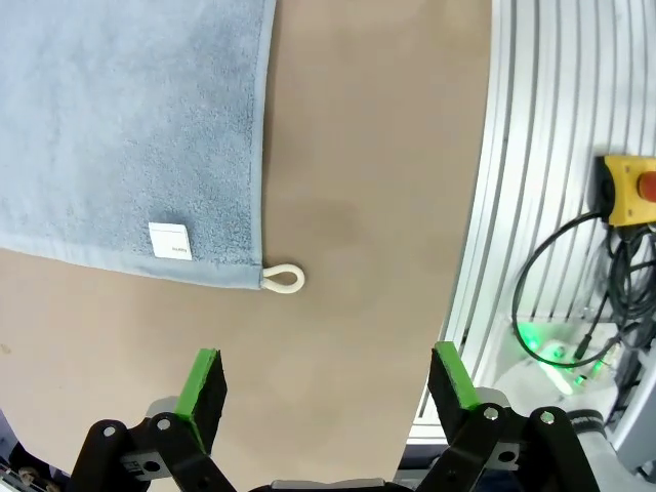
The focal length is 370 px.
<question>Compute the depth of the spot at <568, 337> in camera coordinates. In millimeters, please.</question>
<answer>That's 423 mm.</answer>
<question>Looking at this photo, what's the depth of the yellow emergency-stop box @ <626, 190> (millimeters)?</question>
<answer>Maybe 309 mm.</answer>
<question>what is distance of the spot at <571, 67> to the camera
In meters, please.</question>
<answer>Looks like 0.323 m.</answer>
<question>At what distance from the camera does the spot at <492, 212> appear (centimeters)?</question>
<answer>It's about 38.8 cm away.</answer>
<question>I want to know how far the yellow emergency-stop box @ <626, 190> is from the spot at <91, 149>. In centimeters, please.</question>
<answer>About 51.9 cm apart.</answer>
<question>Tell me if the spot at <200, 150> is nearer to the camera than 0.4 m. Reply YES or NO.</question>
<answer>YES</answer>
